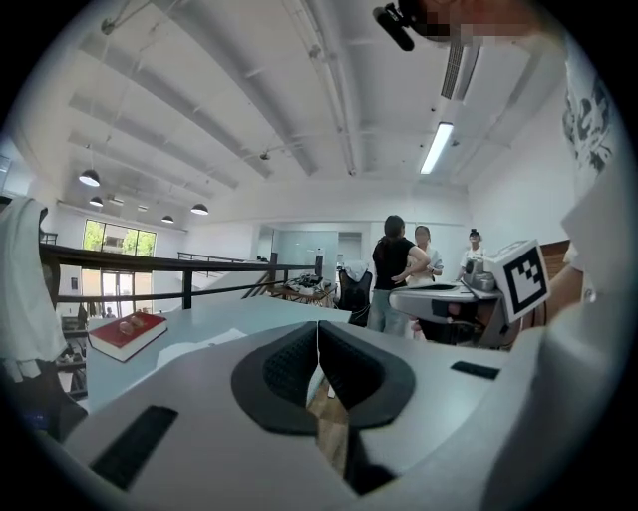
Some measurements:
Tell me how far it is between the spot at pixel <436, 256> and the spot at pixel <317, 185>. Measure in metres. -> approx. 3.58 m
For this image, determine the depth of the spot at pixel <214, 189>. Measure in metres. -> approx. 4.84 m
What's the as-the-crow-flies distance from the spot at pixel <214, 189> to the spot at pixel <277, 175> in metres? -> approx. 2.64 m
